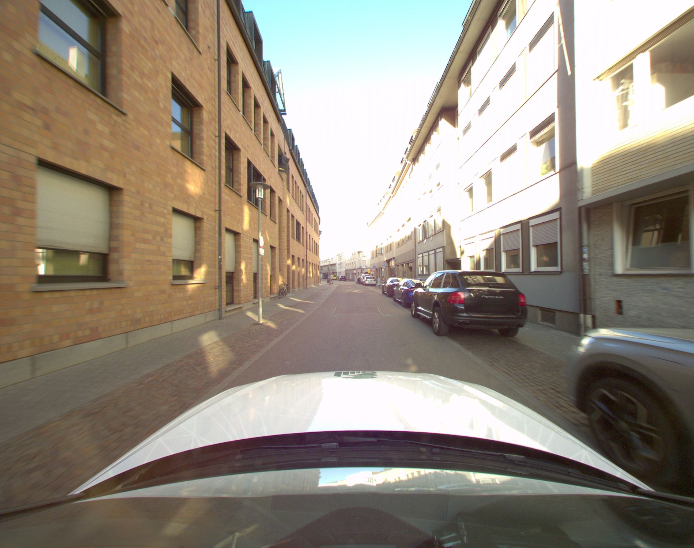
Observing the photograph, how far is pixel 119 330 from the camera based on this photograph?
18.3ft

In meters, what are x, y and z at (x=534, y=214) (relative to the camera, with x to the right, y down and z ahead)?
(5.58, -1.75, 7.95)

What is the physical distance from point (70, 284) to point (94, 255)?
1123mm

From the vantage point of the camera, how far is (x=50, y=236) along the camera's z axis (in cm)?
459

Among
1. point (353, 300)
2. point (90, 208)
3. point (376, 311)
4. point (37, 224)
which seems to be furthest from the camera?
point (353, 300)

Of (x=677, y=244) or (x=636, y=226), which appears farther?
(x=636, y=226)

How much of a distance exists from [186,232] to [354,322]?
6.03 m

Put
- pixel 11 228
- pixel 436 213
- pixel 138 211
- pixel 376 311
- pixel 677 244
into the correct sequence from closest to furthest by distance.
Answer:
pixel 11 228 < pixel 677 244 < pixel 138 211 < pixel 376 311 < pixel 436 213

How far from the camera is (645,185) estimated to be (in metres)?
4.55

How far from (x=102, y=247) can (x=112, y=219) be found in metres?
0.65

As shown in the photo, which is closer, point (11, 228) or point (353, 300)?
point (11, 228)

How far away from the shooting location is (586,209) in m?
6.10

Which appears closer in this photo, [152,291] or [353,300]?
[152,291]

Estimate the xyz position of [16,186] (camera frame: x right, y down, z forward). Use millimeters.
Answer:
(-5019, -1269, 3883)

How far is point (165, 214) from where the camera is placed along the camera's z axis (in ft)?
22.7

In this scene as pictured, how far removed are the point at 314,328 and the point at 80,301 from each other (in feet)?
16.1

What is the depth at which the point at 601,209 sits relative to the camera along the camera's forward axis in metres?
5.79

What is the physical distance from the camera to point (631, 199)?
5275 millimetres

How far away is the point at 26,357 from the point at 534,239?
11.6 meters

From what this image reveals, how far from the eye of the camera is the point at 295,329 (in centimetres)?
755

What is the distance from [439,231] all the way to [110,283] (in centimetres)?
1580

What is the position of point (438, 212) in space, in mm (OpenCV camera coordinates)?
(5754, -3908, 17265)

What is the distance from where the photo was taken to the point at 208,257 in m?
8.98
